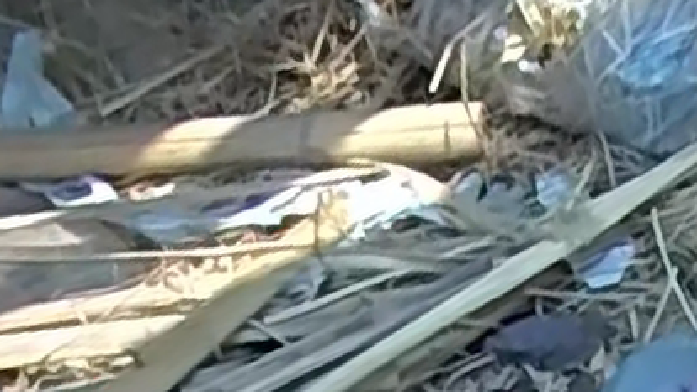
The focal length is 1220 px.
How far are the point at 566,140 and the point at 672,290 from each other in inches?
7.79

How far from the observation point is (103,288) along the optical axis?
2.874 ft

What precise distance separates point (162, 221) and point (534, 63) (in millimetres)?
307

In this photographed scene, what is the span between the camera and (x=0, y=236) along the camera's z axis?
93.2 cm

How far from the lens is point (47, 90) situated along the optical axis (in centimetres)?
112.5

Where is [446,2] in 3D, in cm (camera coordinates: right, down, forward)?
(7.7, -15.2, 95.1)

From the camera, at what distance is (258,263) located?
0.883 meters

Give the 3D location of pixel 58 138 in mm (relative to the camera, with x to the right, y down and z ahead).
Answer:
(-243, -49, 1045)

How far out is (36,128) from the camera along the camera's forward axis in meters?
1.100

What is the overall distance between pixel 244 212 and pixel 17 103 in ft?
1.034

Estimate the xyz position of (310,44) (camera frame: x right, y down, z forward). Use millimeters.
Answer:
(-31, -126, 1017)

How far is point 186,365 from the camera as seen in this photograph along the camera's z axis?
2.562 feet

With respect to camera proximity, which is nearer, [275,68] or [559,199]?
[559,199]

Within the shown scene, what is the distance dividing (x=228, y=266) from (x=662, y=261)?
1.017 ft

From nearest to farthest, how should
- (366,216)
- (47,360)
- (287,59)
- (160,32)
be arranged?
(47,360), (366,216), (287,59), (160,32)

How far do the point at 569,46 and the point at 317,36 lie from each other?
231 mm

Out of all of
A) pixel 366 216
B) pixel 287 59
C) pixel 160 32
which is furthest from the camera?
pixel 160 32

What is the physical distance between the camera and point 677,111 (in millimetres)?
895

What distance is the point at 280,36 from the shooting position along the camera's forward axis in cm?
105.1

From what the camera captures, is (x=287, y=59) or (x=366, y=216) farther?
(x=287, y=59)

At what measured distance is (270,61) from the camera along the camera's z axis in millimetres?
1057

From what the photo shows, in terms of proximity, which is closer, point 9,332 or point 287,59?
point 9,332

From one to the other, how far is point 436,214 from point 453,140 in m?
0.061
